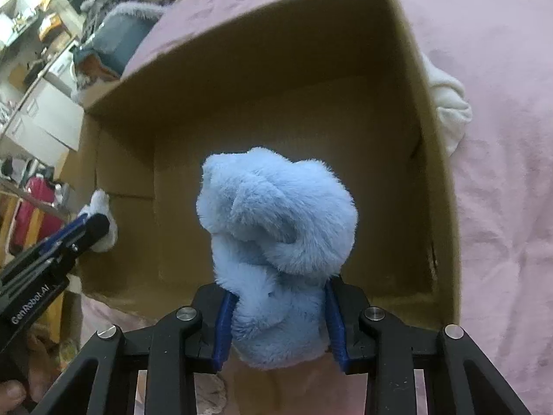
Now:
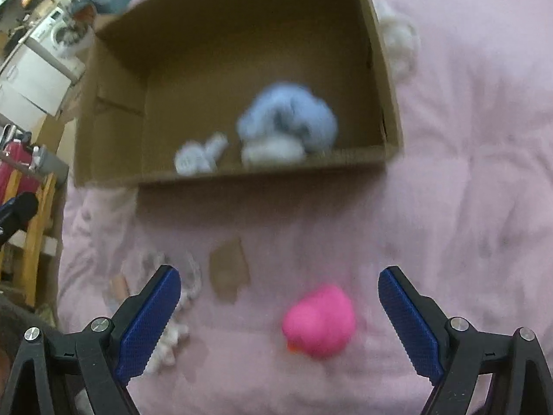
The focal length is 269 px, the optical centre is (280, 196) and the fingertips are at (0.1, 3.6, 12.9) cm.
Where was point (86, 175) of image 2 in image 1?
[91, 285]
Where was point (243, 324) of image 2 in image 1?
out of view
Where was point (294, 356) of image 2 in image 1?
out of view
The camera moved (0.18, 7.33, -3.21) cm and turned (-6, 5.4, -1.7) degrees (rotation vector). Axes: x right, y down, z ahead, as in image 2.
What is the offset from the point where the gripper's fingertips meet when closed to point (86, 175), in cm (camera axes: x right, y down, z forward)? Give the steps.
Same point in image 1: (91, 285)
Lens distortion: too large to triangulate
Depth by eye ≈ 21.9 cm
Right of the camera ≈ -19.7 cm
Down from the camera ≈ -2.0 cm
From the fingertips = (right, down, depth) - fingertips = (-19.7, -2.0, 21.9) - (0.1, 3.6, 12.9) = (-19.8, -5.6, 9.0) cm
Would closing now pinch that exact spot? no
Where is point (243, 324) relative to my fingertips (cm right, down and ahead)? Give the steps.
Same point in image 1: out of view, so can't triangulate
Depth by eye ≈ 19.2 cm
Right of the camera ≈ -2.9 cm
Down from the camera ≈ 10.0 cm
From the fingertips = (right, down, depth) - fingertips = (-2.9, 10.0, 19.2) - (0.1, 3.6, 12.9) = (-3.0, 6.4, 6.3) cm
Would closing now pinch that exact spot? no
